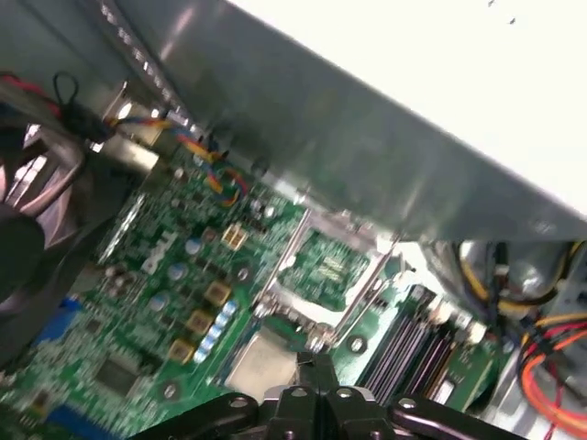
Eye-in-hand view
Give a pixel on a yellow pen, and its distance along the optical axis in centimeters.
no yellow pen in this image
Could you estimate how far the circuit board at [157, 302] is from the camera (centimeters)? Round it.
20
